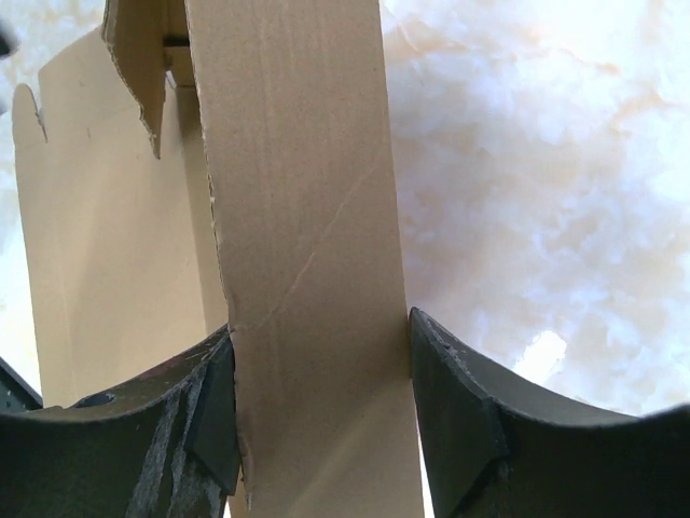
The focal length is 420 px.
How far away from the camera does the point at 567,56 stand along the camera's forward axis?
283 millimetres

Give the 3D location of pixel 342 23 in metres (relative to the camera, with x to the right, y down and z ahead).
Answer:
(-0.001, -0.064, 0.113)

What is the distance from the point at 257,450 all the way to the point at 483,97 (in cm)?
27.6

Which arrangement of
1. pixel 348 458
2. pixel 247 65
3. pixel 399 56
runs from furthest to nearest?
pixel 399 56, pixel 348 458, pixel 247 65

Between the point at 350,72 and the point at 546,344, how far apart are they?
24.6 centimetres

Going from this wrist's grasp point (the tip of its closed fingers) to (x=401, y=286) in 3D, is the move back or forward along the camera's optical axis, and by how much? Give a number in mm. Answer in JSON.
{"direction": "back", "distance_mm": 20}

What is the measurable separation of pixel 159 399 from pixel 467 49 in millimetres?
313

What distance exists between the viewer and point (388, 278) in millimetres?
127

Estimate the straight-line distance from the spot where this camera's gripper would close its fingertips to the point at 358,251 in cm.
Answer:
3.6

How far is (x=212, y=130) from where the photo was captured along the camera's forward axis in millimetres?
107

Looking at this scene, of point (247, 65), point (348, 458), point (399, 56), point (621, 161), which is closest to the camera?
point (247, 65)

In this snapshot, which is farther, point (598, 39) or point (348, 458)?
point (598, 39)

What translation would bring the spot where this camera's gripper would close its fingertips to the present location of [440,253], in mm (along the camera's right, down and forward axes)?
(73, -27, 159)

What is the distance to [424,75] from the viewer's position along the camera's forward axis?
0.310 meters

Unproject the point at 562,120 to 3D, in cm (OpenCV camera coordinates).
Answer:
(14.8, -9.7, 28.5)

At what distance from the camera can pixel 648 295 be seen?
27.2cm

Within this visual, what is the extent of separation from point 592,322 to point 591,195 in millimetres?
85

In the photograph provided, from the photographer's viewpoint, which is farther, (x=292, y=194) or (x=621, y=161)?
(x=621, y=161)

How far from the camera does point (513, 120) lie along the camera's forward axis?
0.293 m

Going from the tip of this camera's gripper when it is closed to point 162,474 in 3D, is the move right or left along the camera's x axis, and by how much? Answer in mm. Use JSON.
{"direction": "left", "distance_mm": 25}

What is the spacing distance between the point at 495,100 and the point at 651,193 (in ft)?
0.389

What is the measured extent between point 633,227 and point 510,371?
0.240 metres

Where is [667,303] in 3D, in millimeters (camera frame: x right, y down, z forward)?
(208, 27, 269)

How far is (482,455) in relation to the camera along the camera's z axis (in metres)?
0.073

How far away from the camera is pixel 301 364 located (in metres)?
0.121

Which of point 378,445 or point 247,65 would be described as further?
point 378,445

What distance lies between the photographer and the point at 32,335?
419 mm
